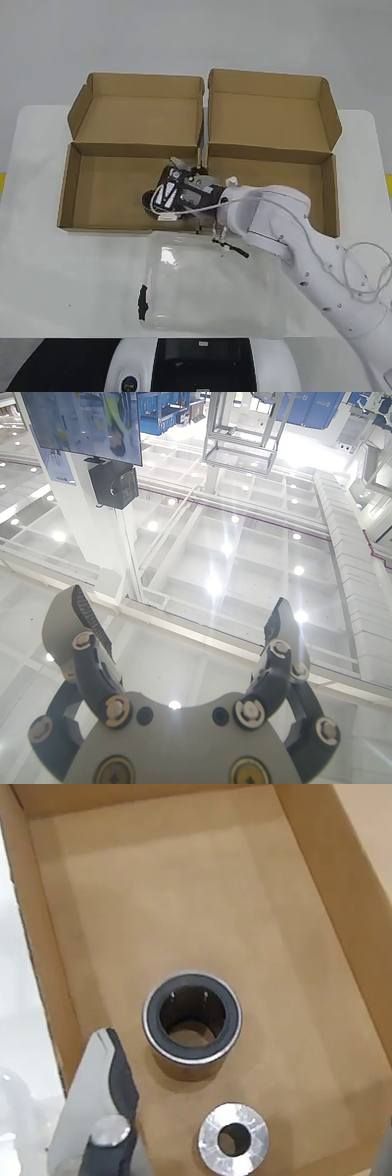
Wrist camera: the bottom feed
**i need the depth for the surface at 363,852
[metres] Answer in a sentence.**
From the viewpoint of this photo, the surface at 363,852 is 0.259m away.

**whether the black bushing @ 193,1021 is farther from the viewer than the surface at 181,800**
no

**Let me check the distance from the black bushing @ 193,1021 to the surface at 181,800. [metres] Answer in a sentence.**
In the real scene, the black bushing @ 193,1021 and the surface at 181,800 are separated by 0.193m, point to point.

